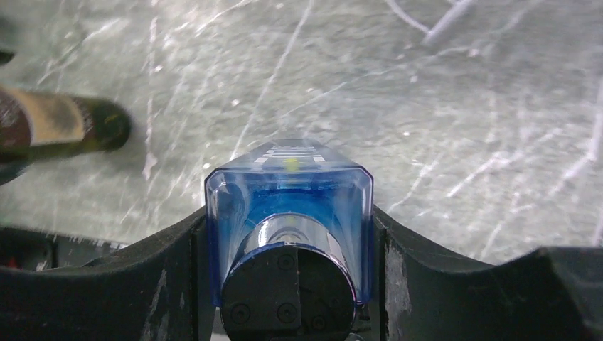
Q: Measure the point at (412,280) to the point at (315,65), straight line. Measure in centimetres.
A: 35.1
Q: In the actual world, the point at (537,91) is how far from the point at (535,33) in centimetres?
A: 6.8
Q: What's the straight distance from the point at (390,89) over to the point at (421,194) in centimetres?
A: 14.0
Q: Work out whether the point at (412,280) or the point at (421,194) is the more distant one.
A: point at (421,194)
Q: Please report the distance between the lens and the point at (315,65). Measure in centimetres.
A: 38.5
